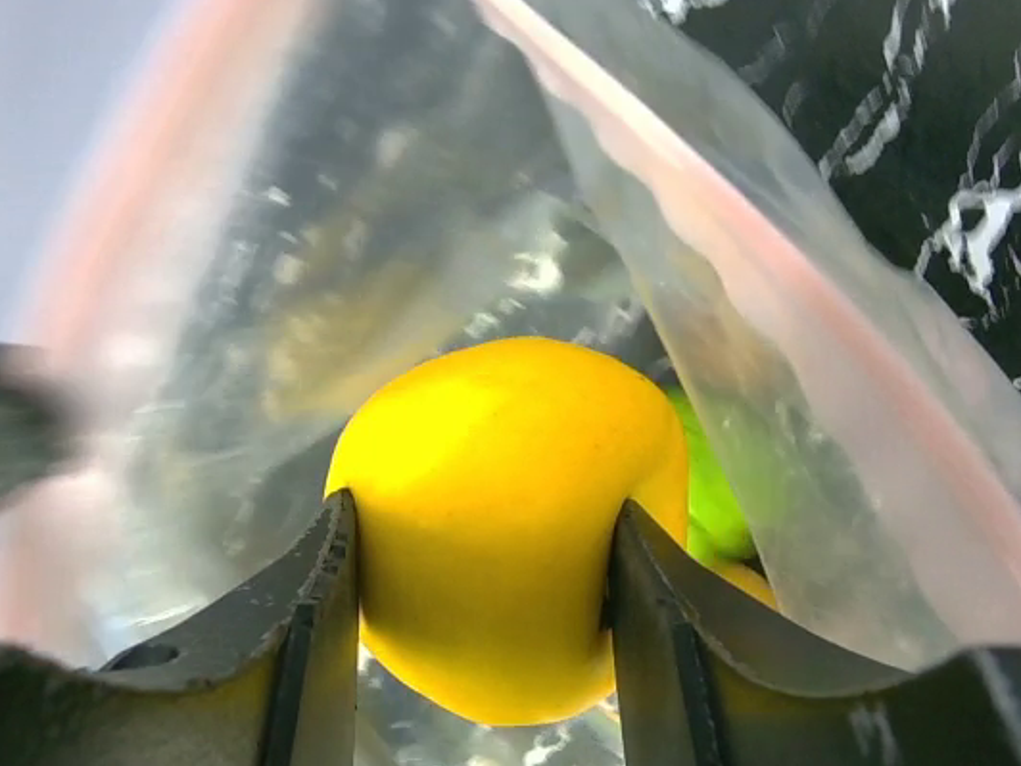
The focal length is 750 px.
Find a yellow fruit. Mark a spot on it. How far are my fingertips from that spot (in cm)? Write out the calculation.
Where the fingertips would meet: at (497, 511), depth ≈ 14.9 cm
Yellow fruit: at (492, 463), depth ≈ 12.9 cm
Ahead = object depth − fingertip depth = 12.9 − 14.9 = -2.0 cm
Right of the fingertips ≈ -0.1 cm
Down from the fingertips ≈ -1.1 cm
Straight-line distance = √(ahead² + right² + down²) = √((-2.0)² + (-0.1)² + (-1.1)²) = 2.3 cm
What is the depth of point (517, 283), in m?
0.386
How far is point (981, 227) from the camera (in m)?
0.275
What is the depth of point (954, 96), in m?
0.278
